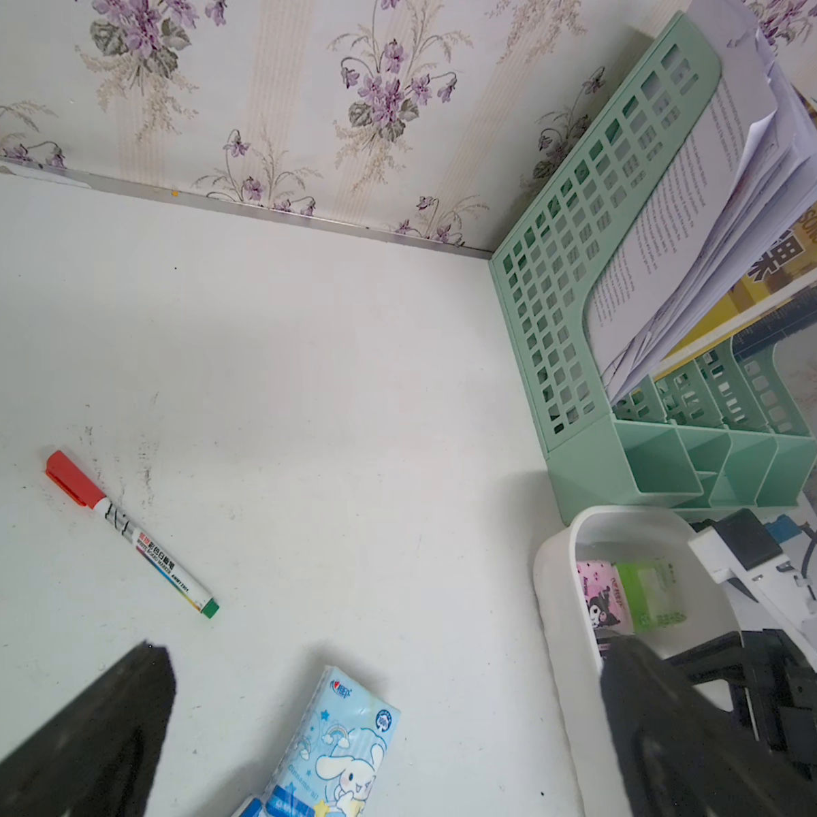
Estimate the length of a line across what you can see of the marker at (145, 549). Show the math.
Real size: about 14.2 cm
Edges: (49, 458), (213, 614)
Apparent size = sqrt((213 - 49)^2 + (614 - 458)^2) = 226 px
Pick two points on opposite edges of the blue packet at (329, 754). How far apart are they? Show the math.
Real size: about 5.3 cm
Edges: (294, 737), (375, 777)
Apparent size = sqrt((375 - 294)^2 + (777 - 737)^2) = 90 px
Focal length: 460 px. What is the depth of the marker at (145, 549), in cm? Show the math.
Depth = focal length * real size / apparent size = 460 * 14.2 / 226 = 28.9 cm
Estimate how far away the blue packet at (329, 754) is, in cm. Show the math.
Depth = focal length * real size / apparent size = 460 * 5.3 / 90 = 27.1 cm
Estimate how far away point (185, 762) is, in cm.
26.2
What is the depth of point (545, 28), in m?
0.426
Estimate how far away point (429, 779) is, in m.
0.306
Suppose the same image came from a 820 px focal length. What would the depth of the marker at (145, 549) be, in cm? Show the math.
Depth = focal length * real size / apparent size = 820 * 14.2 / 226 = 51.5 cm
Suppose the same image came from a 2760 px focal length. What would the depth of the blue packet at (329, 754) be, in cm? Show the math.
Depth = focal length * real size / apparent size = 2760 * 5.3 / 90 = 162.5 cm
